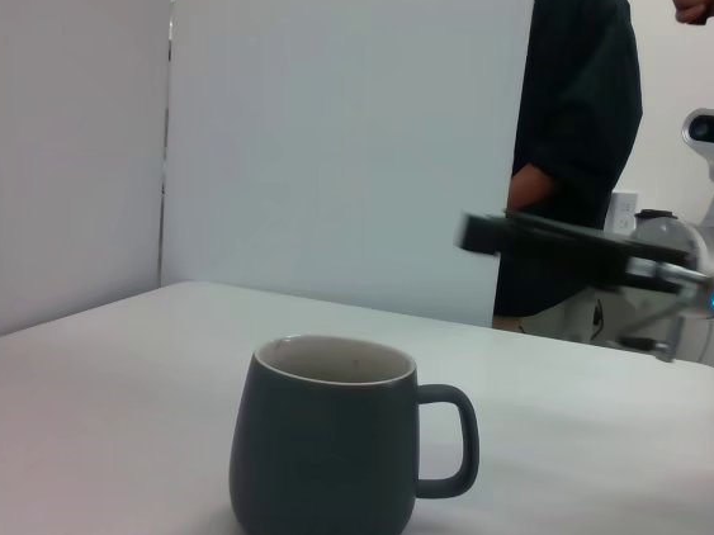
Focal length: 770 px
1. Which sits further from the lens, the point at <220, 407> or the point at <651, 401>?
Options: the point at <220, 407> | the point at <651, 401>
the point at <651, 401>
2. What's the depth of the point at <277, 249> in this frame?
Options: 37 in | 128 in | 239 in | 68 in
37 in
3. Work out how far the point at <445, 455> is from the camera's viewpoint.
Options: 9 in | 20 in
20 in
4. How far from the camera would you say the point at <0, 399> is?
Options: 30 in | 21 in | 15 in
21 in
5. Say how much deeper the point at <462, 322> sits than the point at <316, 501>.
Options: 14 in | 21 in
21 in
